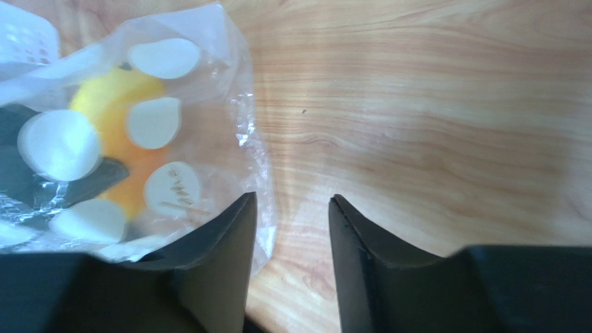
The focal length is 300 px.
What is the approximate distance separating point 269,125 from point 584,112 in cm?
14.9

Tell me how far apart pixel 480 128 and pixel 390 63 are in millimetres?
50

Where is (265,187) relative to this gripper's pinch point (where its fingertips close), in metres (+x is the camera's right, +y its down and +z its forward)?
(-0.018, -0.002, 0.056)

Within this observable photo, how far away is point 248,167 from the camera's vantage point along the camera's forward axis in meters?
0.209

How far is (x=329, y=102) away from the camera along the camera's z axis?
0.166m

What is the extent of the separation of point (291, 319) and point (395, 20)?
0.202 metres

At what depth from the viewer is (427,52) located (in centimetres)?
13.2

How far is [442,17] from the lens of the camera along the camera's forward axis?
0.126 meters

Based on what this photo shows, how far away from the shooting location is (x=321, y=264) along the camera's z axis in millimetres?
190

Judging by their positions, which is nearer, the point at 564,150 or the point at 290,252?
the point at 564,150

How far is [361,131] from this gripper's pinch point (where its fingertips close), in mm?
52

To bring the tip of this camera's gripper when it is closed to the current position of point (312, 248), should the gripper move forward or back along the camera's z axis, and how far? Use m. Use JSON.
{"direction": "forward", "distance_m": 0.042}

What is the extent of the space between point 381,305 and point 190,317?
0.134 ft

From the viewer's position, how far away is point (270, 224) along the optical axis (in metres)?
0.209

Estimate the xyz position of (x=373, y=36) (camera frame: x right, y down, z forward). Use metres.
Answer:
(0.040, -0.063, 0.145)

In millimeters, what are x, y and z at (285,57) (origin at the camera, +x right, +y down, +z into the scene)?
(-4, -65, 178)

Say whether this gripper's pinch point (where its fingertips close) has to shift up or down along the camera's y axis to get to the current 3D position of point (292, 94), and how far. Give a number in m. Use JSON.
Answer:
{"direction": "up", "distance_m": 0.060}

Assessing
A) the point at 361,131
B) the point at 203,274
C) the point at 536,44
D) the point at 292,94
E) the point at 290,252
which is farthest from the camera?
the point at 290,252

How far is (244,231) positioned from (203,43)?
0.490 feet

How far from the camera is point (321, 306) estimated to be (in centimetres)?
19.7

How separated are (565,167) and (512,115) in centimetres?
2.6

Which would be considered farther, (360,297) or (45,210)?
(45,210)

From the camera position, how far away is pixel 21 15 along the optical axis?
0.329m

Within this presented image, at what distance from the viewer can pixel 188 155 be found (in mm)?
210

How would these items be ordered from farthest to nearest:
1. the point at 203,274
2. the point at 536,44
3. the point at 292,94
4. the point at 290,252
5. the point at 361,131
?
the point at 290,252 → the point at 292,94 → the point at 361,131 → the point at 536,44 → the point at 203,274

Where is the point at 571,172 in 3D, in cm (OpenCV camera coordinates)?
(10.5, 0.3, 11.1)

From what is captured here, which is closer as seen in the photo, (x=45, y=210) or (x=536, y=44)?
(x=536, y=44)
